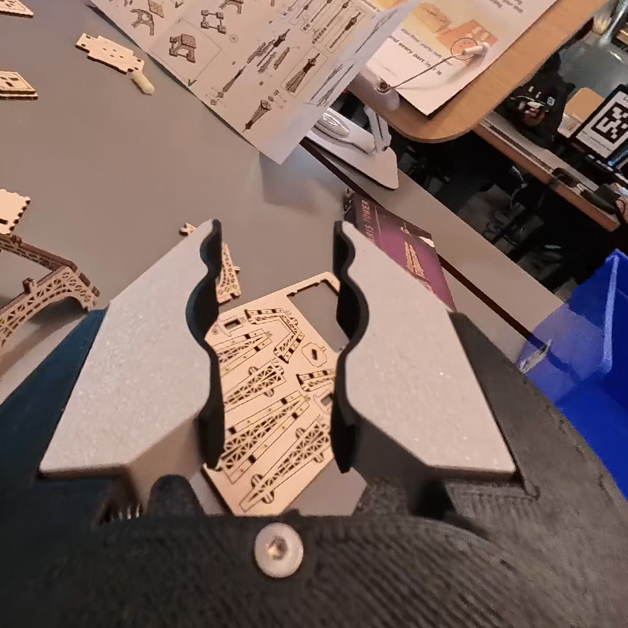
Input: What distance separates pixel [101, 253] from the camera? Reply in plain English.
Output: Close to 8.1 inches.
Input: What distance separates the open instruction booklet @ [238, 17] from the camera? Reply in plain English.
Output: Close to 14.8 inches.
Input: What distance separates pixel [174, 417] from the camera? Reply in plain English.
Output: Close to 2.8 inches.
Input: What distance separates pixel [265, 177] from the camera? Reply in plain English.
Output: Close to 13.9 inches.
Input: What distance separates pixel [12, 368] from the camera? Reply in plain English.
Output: Close to 5.9 inches.
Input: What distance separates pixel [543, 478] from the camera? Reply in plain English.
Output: Close to 2.7 inches.
